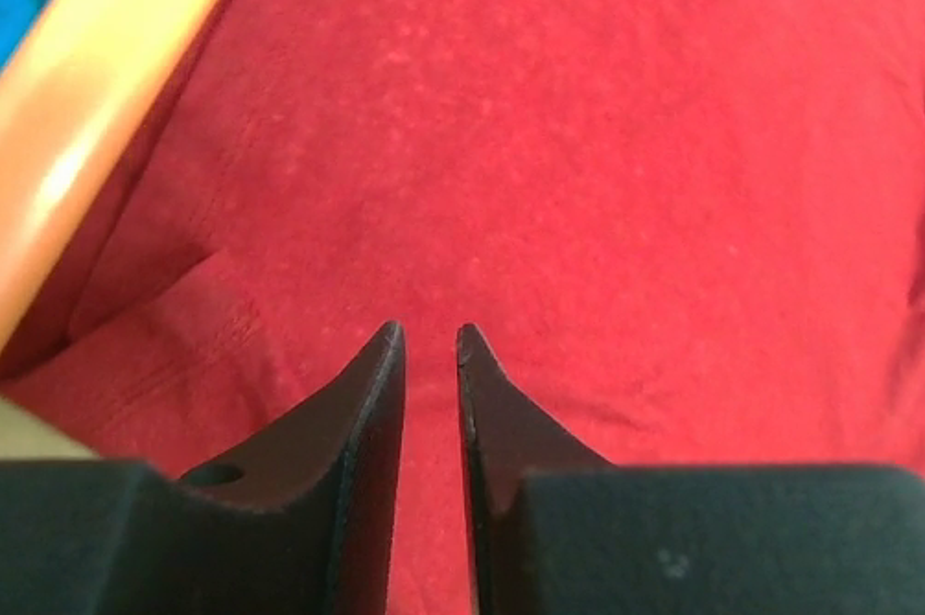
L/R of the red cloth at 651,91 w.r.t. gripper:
right
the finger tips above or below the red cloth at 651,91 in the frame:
below
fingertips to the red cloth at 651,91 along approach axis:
17.4 centimetres
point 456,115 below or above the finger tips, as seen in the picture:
above
